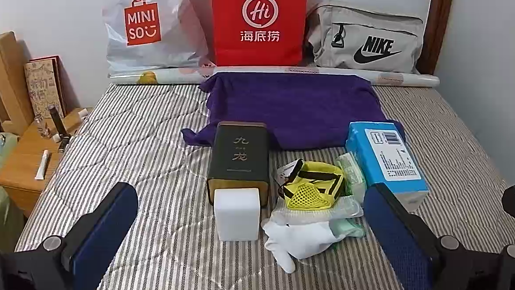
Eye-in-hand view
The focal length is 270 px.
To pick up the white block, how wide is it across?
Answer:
Just about 0.050 m.
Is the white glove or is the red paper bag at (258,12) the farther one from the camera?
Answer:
The more distant is the red paper bag.
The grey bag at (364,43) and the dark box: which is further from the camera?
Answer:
The more distant is the grey bag.
